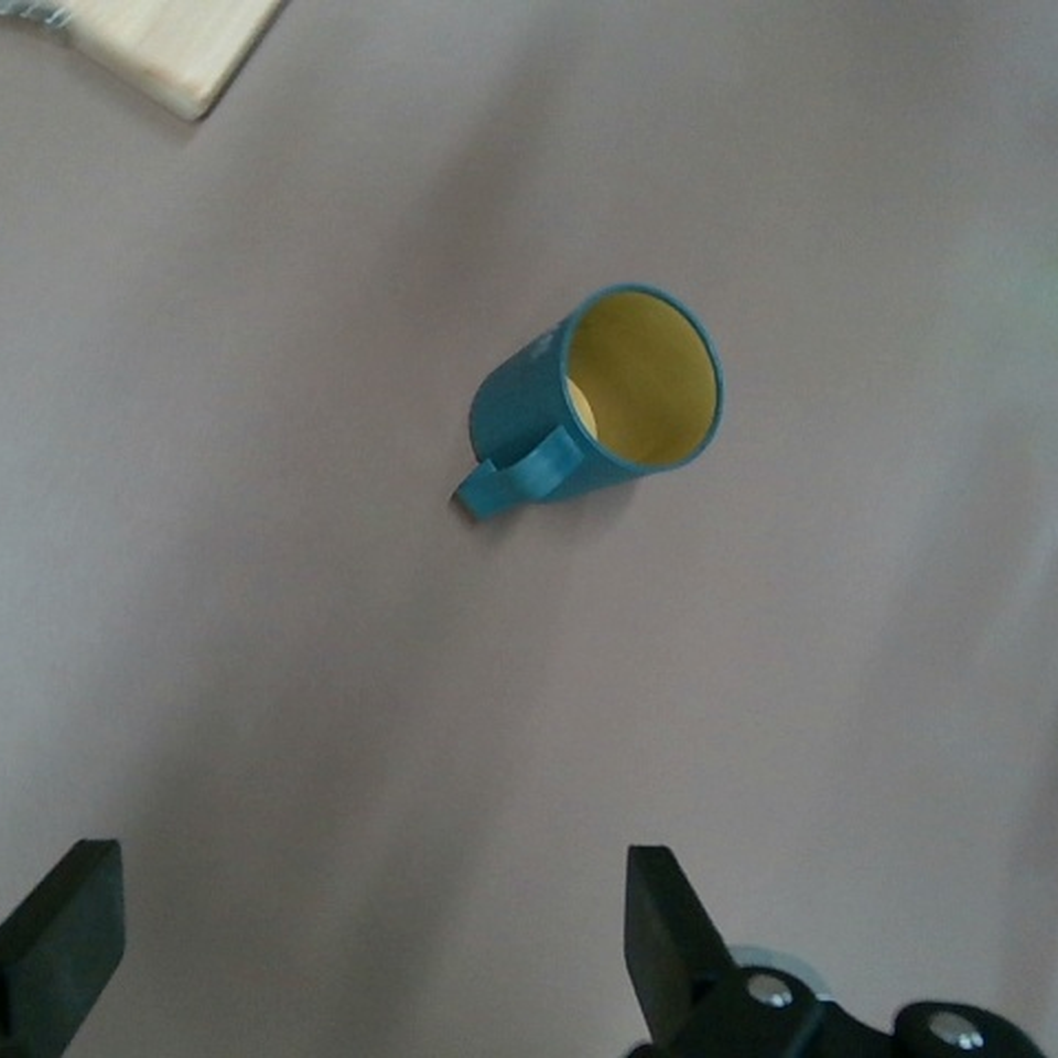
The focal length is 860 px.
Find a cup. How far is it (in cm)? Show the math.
Location: (611, 397)
Edge pixels: (469, 426), (715, 357)
Size in pixels = √((715 − 469)² + (426 − 357)²) = 255 px
Actual size ≈ 11.4 cm
Depth = focal length × actual size / size in pixels = 860 × 11.4 / 255 = 38.4 cm
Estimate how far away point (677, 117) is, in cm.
50.7
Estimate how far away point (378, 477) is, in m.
0.40
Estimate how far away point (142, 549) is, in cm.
35.1
